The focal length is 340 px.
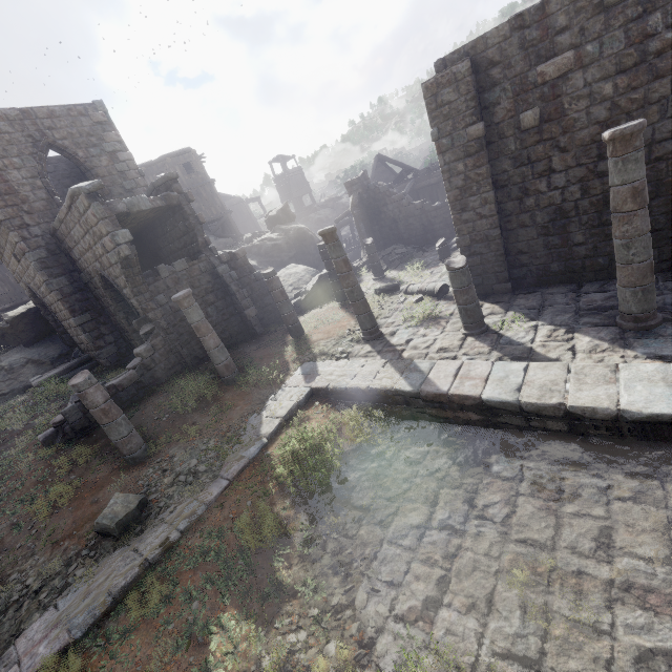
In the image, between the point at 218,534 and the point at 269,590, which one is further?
the point at 218,534

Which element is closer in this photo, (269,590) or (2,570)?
(269,590)

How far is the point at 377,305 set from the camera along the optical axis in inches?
558

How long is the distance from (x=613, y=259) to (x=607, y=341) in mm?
3569

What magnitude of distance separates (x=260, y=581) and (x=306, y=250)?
24147 mm

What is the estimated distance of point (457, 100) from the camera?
29.2 feet

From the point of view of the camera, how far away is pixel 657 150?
25.4 ft

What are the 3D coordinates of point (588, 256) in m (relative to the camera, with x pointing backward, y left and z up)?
(-9.47, -7.12, 2.23)

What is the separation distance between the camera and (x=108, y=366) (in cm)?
1509

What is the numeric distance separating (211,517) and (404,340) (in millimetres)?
6979

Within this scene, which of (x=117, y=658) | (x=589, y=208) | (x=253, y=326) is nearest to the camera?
(x=117, y=658)

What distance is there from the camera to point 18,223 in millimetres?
13047

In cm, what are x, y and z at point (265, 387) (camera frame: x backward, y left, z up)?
(-1069, 225, -165)

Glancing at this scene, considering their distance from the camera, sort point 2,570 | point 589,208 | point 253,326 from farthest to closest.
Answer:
point 253,326, point 589,208, point 2,570

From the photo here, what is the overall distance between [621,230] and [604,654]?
6681 mm

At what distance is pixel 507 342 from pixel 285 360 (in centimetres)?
698

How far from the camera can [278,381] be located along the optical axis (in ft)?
34.6

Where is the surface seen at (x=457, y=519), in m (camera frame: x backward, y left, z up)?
(-5.20, -1.88, -2.84)

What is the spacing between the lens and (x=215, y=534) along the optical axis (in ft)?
21.1

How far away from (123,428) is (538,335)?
1066 cm

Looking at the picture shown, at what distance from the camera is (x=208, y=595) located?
17.9 feet

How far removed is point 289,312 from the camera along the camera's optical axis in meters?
13.3
